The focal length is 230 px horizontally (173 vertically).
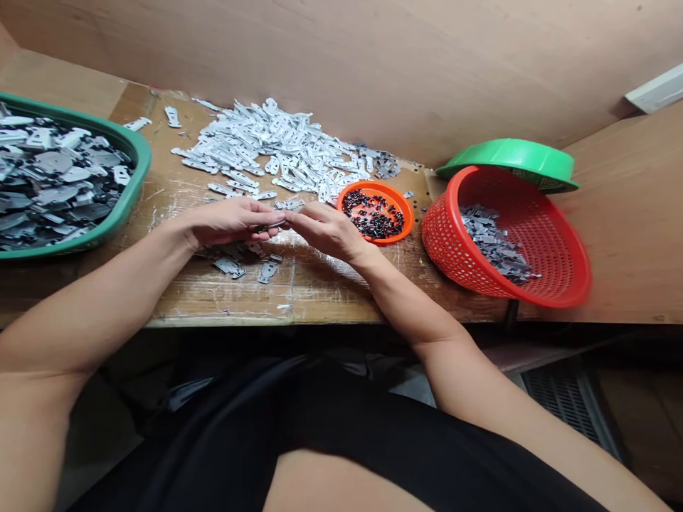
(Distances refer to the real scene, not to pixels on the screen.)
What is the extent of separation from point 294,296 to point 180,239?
20.5 cm

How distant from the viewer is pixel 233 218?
0.282 metres

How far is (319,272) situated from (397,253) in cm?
20.0

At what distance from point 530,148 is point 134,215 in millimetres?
750

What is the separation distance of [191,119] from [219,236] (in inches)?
14.26

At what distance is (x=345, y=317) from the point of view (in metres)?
0.405

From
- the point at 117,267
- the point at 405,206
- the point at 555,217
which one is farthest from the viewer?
the point at 555,217

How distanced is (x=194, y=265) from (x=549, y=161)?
723 millimetres

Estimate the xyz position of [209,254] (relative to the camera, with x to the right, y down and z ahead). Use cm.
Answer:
(-21.0, -0.2, 34.5)

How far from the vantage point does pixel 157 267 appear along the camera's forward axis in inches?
10.15

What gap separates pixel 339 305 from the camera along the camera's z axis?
40.8 cm

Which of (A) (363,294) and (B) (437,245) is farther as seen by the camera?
(B) (437,245)

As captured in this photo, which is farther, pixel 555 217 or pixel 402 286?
pixel 555 217

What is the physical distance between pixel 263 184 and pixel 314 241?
0.729 ft

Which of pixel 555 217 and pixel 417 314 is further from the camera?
pixel 555 217

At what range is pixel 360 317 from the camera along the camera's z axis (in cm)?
41.8

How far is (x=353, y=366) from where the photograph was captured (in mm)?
530

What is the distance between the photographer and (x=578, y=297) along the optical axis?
1.587 feet

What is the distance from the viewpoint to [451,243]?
17.64 inches

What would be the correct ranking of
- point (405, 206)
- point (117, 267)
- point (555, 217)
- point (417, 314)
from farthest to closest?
point (555, 217)
point (405, 206)
point (417, 314)
point (117, 267)

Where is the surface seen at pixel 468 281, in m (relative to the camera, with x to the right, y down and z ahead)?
(0.255, 0.070, 0.486)

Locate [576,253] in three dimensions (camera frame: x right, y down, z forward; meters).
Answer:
(0.557, -0.007, 0.595)

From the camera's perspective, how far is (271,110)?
451 millimetres
